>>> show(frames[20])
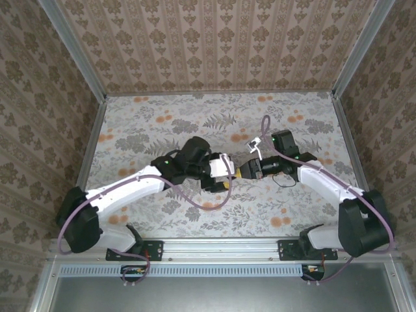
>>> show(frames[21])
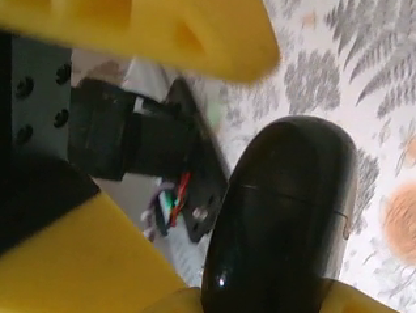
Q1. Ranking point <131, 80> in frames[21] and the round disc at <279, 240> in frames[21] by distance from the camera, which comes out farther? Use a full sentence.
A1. Of point <131, 80> in frames[21] and the round disc at <279, 240> in frames[21], the one with the larger depth is point <131, 80> in frames[21].

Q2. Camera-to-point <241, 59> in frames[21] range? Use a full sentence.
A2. In camera coordinates, point <241, 59> in frames[21] has a depth of 0.085 metres.

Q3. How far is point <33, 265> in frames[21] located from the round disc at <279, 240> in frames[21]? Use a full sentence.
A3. The vector from point <33, 265> in frames[21] to the round disc at <279, 240> in frames[21] has a length of 0.083 metres.

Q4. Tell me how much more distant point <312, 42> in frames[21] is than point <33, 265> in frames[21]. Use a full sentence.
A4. Behind point <33, 265> in frames[21], at a greater camera distance, sits point <312, 42> in frames[21], by 0.238 metres.

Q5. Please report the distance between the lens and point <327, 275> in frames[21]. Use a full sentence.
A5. Along the camera's viewing axis, point <327, 275> in frames[21] is 0.084 metres out.

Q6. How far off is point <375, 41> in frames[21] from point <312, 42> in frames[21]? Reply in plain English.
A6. Straight-line distance, point <312, 42> in frames[21] to point <375, 41> in frames[21]: 0.070 metres.

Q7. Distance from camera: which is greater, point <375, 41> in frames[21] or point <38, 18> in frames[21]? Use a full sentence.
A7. From the camera's viewpoint, the farther of point <375, 41> in frames[21] and point <38, 18> in frames[21] is point <375, 41> in frames[21].

